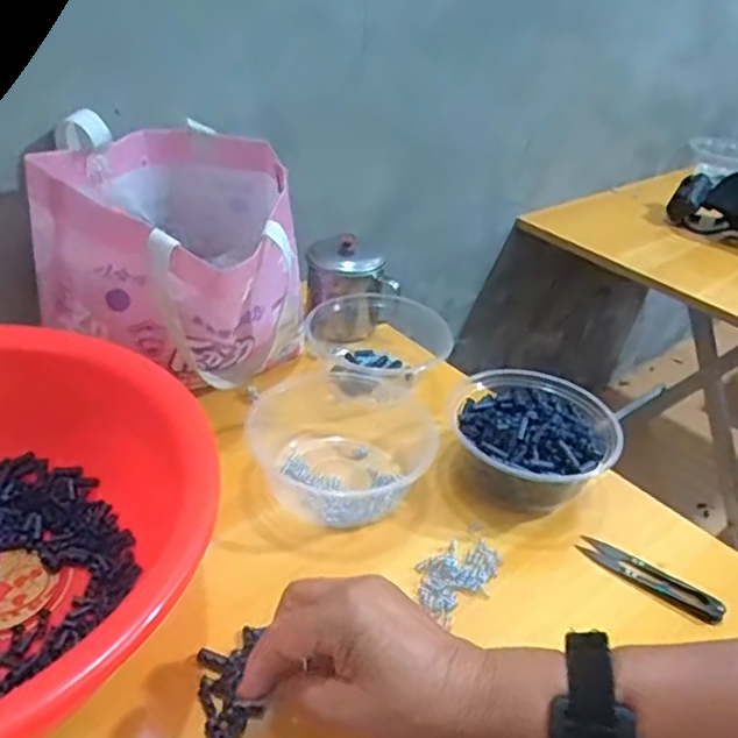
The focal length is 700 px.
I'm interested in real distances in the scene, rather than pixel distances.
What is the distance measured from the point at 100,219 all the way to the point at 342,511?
278mm

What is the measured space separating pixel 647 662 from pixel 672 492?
1.132 metres

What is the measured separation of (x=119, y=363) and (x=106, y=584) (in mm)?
144

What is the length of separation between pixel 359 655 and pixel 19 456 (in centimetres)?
31.5

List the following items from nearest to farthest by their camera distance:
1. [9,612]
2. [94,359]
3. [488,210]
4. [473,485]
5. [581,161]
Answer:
[9,612], [94,359], [473,485], [488,210], [581,161]

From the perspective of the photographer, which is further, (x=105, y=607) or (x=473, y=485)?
(x=473, y=485)

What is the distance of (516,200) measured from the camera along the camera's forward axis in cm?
99.2

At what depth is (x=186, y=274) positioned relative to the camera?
51.3 cm

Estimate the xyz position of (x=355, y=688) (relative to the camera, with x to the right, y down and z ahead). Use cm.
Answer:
(-0.6, 15.2, 33.1)

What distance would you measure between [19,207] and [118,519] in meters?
0.275

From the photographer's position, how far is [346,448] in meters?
0.584

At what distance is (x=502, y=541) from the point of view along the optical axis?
516 mm

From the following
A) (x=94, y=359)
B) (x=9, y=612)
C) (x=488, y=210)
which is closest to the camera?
(x=9, y=612)

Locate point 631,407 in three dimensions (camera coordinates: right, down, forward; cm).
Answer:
(49.5, 7.4, 131.7)

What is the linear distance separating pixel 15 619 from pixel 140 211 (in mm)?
362

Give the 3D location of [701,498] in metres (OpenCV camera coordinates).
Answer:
(0.633, 0.247, 1.331)

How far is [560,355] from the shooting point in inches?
54.30

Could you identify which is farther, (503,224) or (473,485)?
(503,224)

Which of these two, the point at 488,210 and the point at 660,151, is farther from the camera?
the point at 660,151

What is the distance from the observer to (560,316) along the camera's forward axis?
1.304m

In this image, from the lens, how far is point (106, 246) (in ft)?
1.710

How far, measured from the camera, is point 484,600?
0.473 meters

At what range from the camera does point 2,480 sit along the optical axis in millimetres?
498
